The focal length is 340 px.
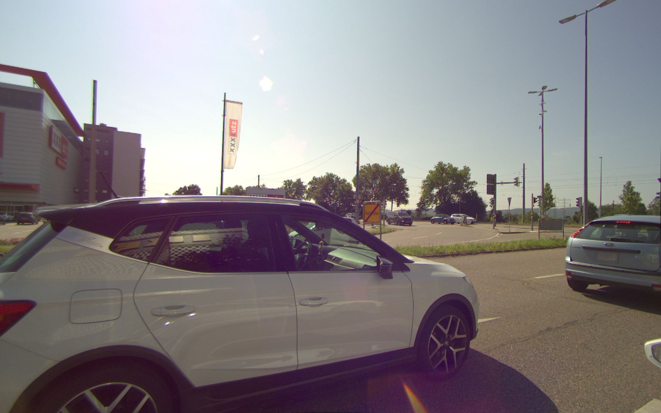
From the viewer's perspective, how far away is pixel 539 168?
36.0m

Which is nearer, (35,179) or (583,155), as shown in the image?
(583,155)

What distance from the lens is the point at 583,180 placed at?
18366mm

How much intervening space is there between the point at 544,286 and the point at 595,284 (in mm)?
1210

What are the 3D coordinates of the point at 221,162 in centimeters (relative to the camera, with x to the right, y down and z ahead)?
(-850, -341, 2588)

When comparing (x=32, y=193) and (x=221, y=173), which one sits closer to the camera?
(x=221, y=173)

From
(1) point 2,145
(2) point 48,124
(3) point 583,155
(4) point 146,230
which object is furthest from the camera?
(2) point 48,124

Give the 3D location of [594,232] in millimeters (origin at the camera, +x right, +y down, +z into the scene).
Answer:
(4705, 404, 6096)

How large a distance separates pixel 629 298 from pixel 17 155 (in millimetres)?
88133

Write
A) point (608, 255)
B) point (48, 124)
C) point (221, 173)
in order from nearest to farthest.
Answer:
point (608, 255) → point (221, 173) → point (48, 124)

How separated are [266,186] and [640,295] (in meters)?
64.7

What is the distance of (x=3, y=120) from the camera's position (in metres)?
63.3

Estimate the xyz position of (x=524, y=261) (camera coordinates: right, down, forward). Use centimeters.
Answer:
(558, 148, 990)

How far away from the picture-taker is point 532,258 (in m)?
10.5

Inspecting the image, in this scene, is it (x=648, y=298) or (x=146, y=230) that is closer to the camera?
(x=146, y=230)

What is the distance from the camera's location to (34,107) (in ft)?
215

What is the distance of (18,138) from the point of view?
6436 cm

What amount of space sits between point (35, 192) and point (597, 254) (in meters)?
86.2

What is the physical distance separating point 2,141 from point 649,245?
293ft

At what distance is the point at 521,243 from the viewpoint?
556 inches

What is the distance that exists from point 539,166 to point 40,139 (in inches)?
3356

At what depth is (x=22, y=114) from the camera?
212 feet

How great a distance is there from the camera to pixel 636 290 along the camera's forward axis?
6024mm
